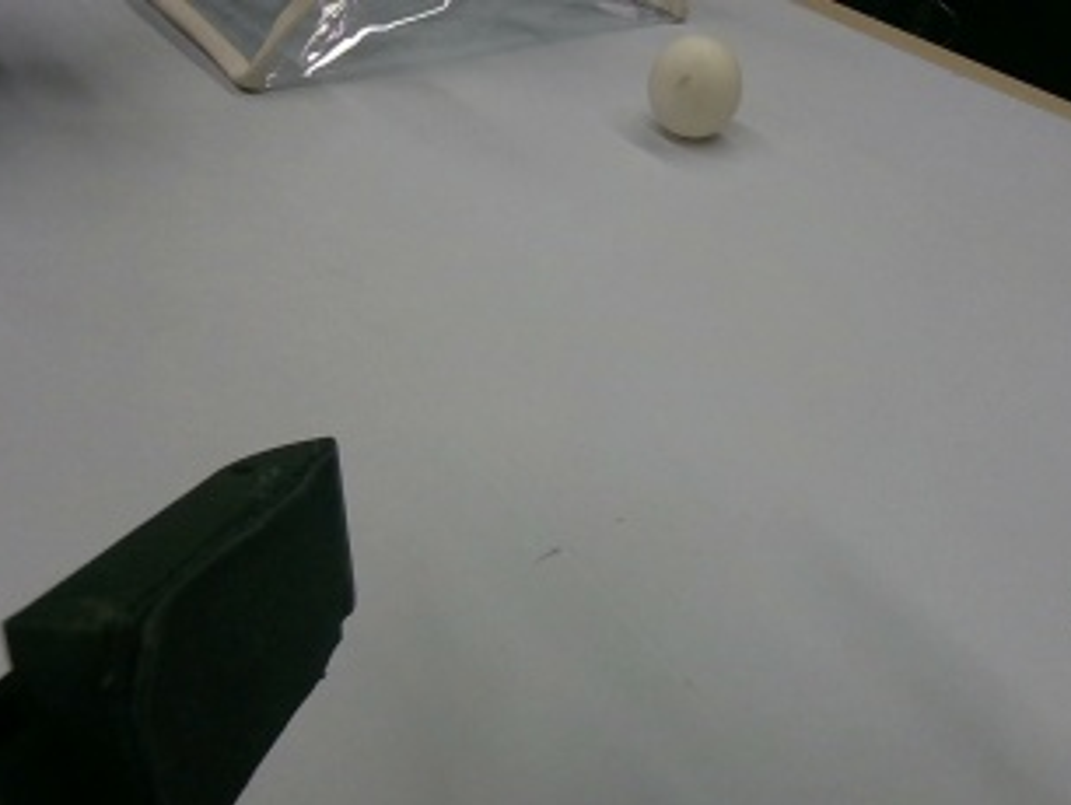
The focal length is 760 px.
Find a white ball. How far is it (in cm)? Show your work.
Location: (694, 75)
Opposite edges: (649, 87), (740, 87)
Size in pixels = 740 - 649 = 91 px
Actual size ~ 3.7 cm
Distance from the camera = focal length * actual size / size in pixels = 760 * 3.7 / 91 = 30.9 cm
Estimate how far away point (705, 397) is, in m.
0.214
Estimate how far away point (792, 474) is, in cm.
19.7
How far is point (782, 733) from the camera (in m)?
0.148
